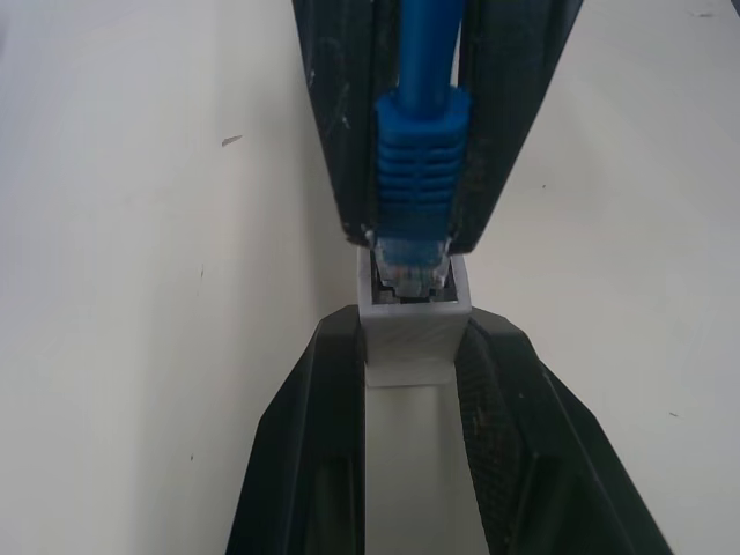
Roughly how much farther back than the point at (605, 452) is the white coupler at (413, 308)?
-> 0.020 m
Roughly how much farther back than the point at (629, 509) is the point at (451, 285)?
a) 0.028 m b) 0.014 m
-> a
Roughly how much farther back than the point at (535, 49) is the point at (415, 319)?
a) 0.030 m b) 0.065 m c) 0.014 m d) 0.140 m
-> a
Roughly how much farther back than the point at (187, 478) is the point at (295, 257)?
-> 0.024 m
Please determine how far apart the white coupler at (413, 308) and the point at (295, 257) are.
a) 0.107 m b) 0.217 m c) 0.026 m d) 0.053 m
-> d
